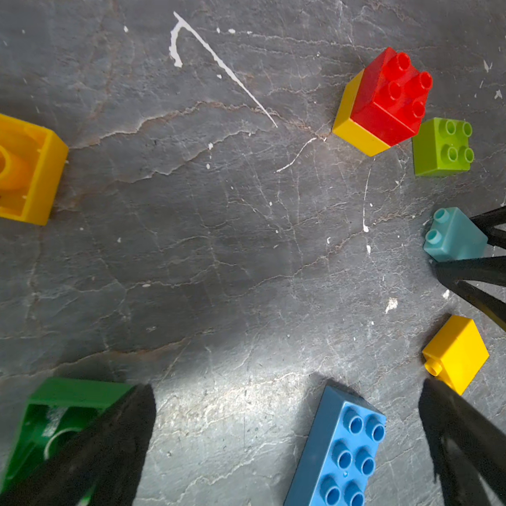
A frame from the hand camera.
Measuring how far the light blue lego brick at <338, 459> is from the green brick at <442, 152>, with the tape's end hooked on the green brick at <442, 152>, which way does the tape run across the photo: left or right?
Left.
In top-left-origin pixel coordinates, is the y of the yellow brick at <456, 353> minus the y of the light blue lego brick at <338, 459> negative or positive?
Negative.
When the light blue lego brick at <338, 459> is spotted before the green brick at <442, 152> during a straight side-to-side glance across the photo, toward which side, right or left, is the glance moving?
Right.
If the screen darkens row by row starting at the top, which of the green brick at <442, 152> or the light blue lego brick at <338, 459> goes dark first?
The green brick.
Treated as a south-up map, would the yellow brick at <456, 353> lie to the north of the green brick at <442, 152>?
Yes.
